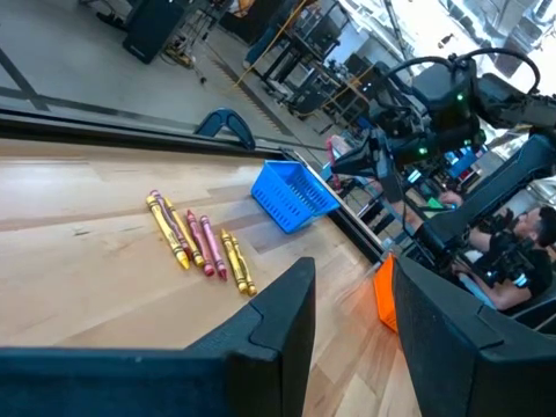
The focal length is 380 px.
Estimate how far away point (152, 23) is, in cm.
296.0
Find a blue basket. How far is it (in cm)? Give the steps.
Position in the image: (294, 198)
Endpoints: (264, 164), (313, 218)
Apparent size = √((313 - 264)² + (218 - 164)²) = 73 px
Physical size ≈ 10.7 cm
Depth = focal length · physical size / apparent size = 380 · 10.7 / 73 = 55.7 cm
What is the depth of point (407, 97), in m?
0.493
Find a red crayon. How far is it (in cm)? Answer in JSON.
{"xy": [199, 239], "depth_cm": 38.9}
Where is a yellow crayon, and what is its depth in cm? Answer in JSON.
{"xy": [153, 204], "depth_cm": 37.7}
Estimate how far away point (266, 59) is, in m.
4.613
